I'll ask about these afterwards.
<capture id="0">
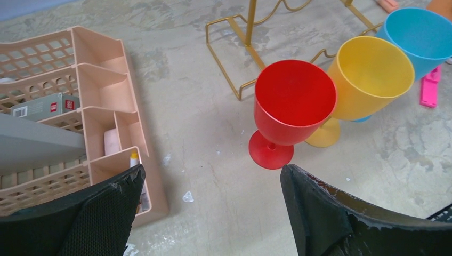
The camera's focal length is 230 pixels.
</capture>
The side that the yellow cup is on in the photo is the right.
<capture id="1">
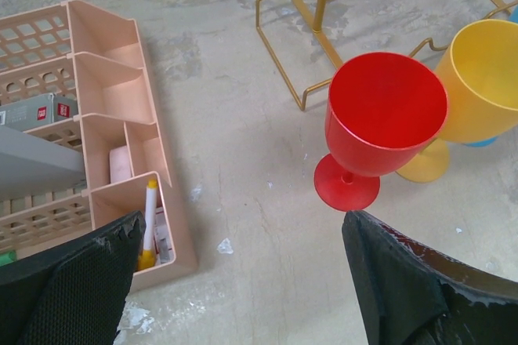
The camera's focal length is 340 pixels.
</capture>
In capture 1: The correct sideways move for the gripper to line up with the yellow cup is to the right.
